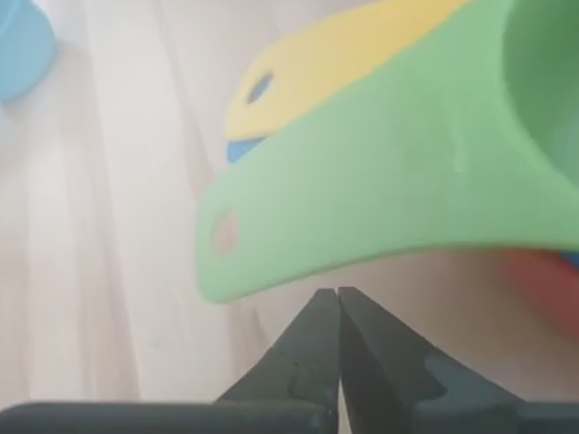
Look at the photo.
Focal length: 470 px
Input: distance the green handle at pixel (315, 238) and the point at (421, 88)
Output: 3.1 cm
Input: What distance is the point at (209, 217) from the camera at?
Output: 10.5 cm
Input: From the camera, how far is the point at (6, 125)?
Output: 25.9 cm
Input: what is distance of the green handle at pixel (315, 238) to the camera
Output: 8.3 cm
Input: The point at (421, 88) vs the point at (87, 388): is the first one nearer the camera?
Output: yes
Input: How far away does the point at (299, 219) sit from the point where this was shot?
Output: 8.7 cm
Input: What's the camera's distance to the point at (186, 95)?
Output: 20.5 cm
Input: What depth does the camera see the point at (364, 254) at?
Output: 7.6 cm
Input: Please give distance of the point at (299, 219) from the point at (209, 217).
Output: 2.7 cm
